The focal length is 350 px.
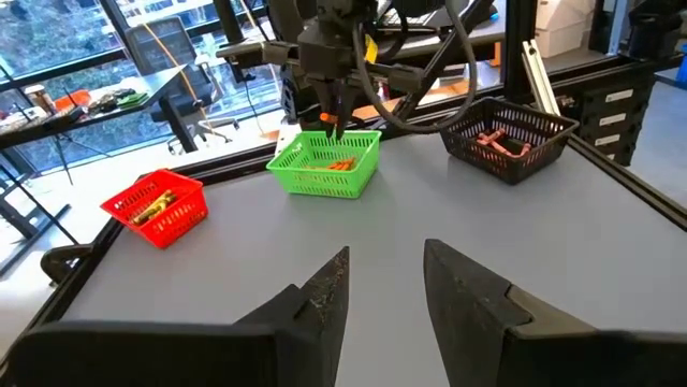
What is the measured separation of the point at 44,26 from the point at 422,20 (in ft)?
10.487

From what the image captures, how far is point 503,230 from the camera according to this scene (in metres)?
0.393

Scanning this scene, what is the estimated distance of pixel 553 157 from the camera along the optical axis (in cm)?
45.4

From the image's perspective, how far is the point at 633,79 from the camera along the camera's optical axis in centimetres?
59.2

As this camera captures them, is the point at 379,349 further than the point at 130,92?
No

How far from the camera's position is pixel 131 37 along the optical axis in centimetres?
273.5

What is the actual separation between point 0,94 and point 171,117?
70.30 inches

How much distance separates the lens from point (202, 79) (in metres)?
2.712

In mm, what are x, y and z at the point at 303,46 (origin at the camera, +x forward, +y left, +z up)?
(333, 42, 144)

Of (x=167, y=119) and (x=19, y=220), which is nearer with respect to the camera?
(x=167, y=119)

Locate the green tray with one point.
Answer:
(321, 167)

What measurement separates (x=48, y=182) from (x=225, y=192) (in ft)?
11.764

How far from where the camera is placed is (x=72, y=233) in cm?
234.6

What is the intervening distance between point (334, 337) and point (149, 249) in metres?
0.538

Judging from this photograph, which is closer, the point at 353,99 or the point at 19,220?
the point at 353,99

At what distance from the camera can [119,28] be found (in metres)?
2.732

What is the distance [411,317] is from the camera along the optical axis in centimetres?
33.2

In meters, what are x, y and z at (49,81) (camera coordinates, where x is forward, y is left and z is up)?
(2.841, 2.454, 0.956)
